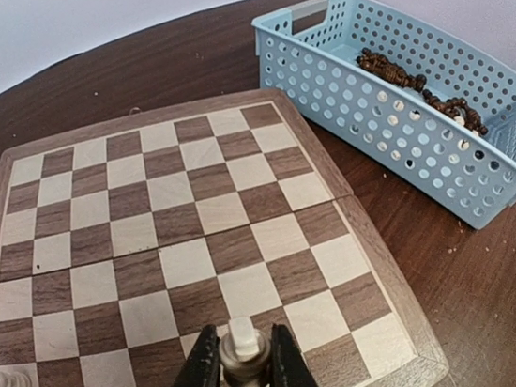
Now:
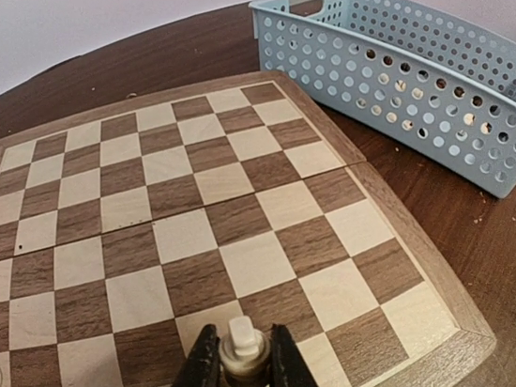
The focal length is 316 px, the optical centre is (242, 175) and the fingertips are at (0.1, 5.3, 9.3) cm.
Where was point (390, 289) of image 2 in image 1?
[361, 319]
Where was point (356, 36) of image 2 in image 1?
[355, 69]
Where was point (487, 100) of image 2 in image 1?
[472, 145]
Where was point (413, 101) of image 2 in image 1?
[403, 136]
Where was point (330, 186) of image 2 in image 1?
[318, 220]
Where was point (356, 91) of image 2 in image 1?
[351, 118]
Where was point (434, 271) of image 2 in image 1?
[402, 304]
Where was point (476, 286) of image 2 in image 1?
[441, 312]
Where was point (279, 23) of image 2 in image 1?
[280, 44]
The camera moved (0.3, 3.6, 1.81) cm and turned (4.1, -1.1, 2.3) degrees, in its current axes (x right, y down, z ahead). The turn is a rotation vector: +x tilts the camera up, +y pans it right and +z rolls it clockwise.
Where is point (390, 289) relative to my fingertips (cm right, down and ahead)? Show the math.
Same point in image 1: (361, 319)
Lens distortion: too large to triangulate
Estimated depth: about 13.8 cm
Right of the camera: about 7.3 cm
Down from the camera: about 5.6 cm
Offset = (right, down, depth) - fingertips = (7.3, 5.6, 13.8) - (0.1, 5.3, 9.3) = (7.2, 0.3, 4.5) cm
Would the fingertips close on that exact spot? no
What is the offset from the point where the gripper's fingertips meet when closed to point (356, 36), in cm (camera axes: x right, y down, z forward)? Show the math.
Same point in image 1: (355, 69)
Lens distortion: too large to triangulate
Estimated depth: about 21.4 cm
Right of the camera: about 8.7 cm
Down from the camera: about -10.6 cm
Offset = (right, down, depth) - fingertips = (8.7, -10.6, 21.4) - (0.1, 5.3, 9.3) = (8.6, -15.9, 12.1) cm
Would the fingertips close on that exact spot? no
